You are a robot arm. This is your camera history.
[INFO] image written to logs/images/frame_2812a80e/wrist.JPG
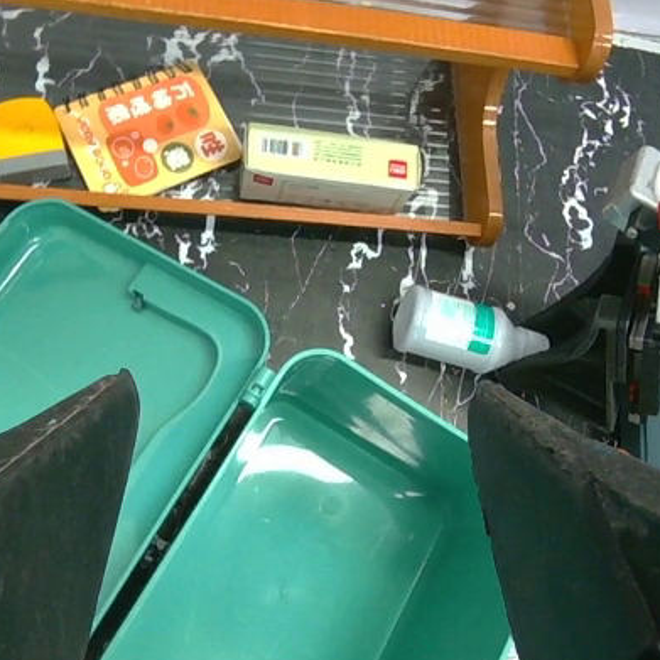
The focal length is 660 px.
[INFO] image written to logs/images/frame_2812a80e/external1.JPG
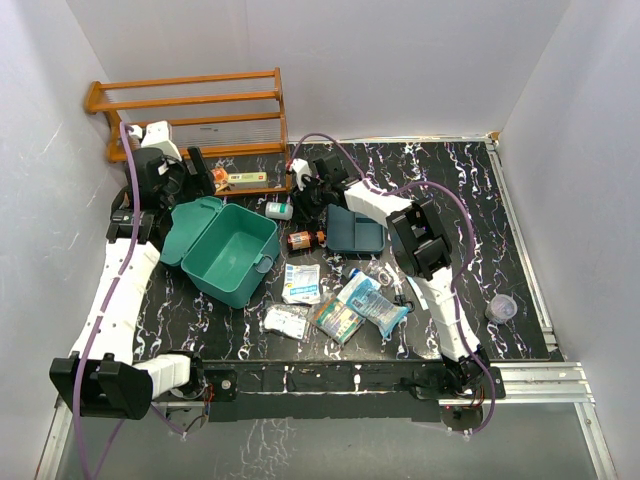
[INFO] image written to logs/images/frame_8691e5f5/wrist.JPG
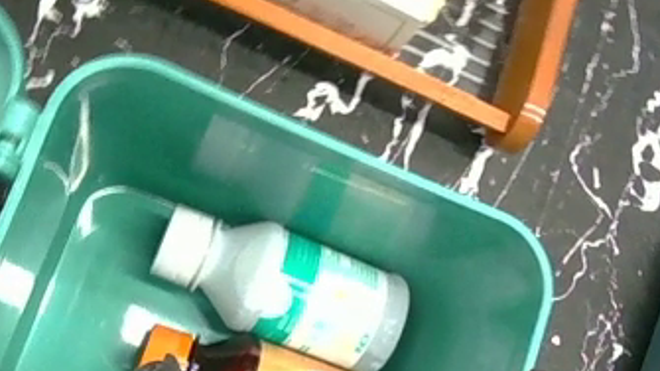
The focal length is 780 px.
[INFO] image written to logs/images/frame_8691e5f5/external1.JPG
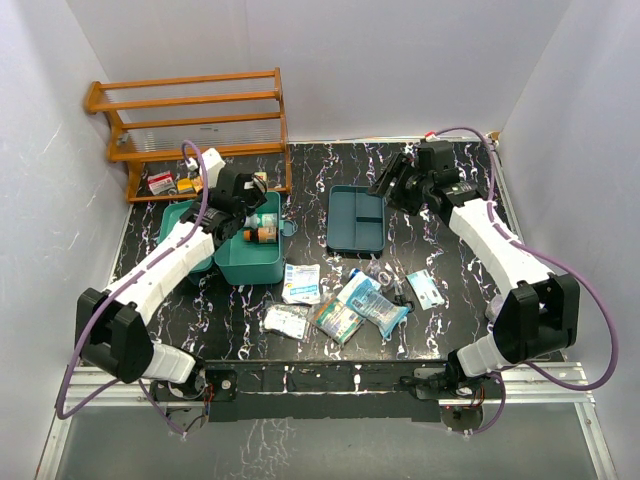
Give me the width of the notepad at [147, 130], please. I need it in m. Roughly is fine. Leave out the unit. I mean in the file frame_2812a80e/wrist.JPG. 0.11
